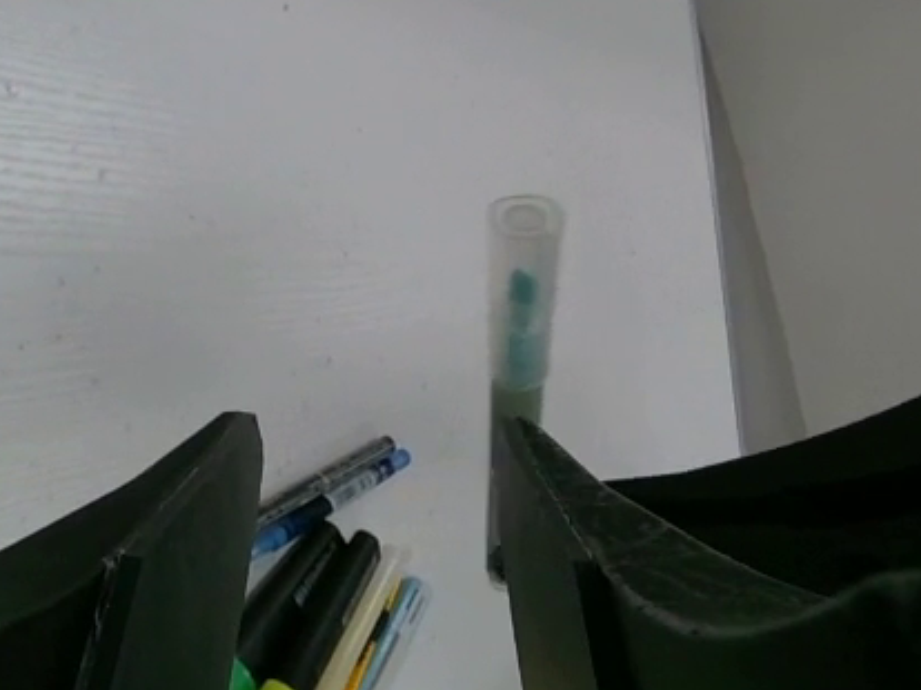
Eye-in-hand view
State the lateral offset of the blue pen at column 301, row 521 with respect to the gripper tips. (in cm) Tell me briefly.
Something like 3.9 centimetres to the left.
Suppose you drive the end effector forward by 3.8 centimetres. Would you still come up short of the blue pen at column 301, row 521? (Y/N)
Y
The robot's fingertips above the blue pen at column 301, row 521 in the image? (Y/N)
Y.
